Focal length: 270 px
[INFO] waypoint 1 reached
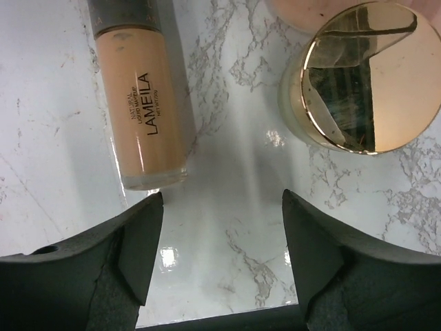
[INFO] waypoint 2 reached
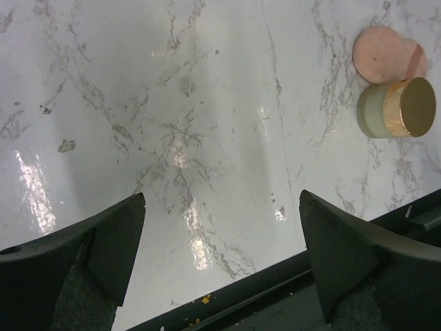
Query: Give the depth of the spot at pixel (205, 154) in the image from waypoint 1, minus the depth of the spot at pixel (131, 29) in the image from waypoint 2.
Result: -1.4 inches
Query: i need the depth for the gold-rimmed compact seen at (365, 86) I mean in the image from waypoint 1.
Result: 3.9 inches
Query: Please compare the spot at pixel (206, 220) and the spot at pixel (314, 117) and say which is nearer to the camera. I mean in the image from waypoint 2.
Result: The spot at pixel (206, 220)
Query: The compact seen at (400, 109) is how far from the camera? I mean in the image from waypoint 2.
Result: 9.4 inches
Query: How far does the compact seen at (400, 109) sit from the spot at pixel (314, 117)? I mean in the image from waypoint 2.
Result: 2.9 inches
